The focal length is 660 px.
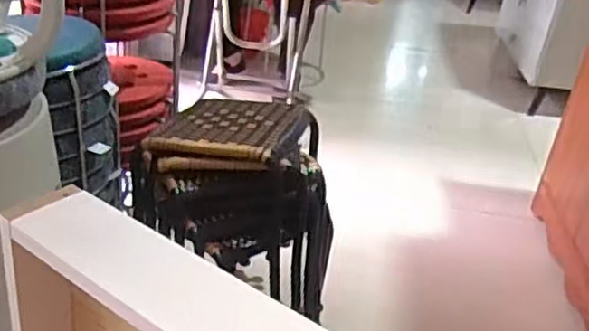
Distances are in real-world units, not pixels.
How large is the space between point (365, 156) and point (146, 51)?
107.5cm

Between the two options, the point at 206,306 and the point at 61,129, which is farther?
the point at 61,129

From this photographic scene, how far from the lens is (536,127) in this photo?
8.828 feet

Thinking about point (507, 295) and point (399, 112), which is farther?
point (399, 112)

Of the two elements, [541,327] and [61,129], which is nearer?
[61,129]

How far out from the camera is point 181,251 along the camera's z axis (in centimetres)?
50.0

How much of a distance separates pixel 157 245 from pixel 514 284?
139.9 centimetres

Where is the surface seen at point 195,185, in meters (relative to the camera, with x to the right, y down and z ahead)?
(-0.170, 0.034, 1.117)

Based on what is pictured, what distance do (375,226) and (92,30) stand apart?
41.21 inches

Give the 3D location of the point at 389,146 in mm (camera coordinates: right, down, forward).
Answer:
(338, -67, 2655)

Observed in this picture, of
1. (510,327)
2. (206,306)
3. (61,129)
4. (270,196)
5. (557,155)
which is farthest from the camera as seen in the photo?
(557,155)

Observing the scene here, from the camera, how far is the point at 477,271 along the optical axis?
5.785ft

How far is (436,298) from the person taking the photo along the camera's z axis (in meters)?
1.642

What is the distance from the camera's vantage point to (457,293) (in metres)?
1.677

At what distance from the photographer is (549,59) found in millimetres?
2804

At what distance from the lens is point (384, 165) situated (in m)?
2.423

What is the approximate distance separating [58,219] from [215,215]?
0.605 metres

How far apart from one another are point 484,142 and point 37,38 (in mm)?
2189

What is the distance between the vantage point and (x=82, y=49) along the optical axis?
1.039m

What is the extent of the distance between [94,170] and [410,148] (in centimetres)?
173.3

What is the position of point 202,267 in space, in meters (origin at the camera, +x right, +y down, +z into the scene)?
(-0.070, 0.076, 0.486)

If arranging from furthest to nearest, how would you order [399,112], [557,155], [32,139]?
[399,112]
[557,155]
[32,139]

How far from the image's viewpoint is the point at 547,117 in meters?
2.792
